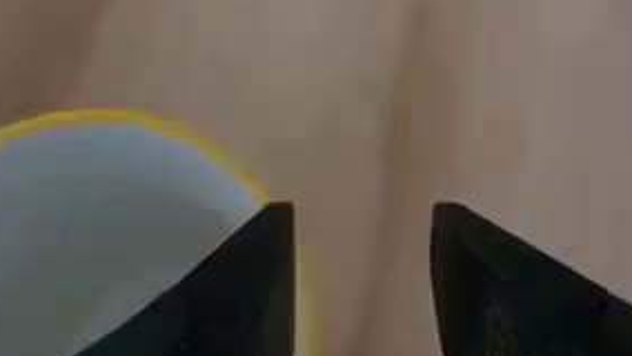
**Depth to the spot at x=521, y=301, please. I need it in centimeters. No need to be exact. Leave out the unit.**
8

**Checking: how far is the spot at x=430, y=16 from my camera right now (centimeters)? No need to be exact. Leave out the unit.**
26

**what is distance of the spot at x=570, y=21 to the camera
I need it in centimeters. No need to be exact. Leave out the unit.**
26

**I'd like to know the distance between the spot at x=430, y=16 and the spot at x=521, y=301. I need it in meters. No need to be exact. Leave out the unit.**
0.20

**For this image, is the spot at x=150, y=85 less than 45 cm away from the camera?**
Yes.

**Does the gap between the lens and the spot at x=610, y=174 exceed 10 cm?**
Yes.

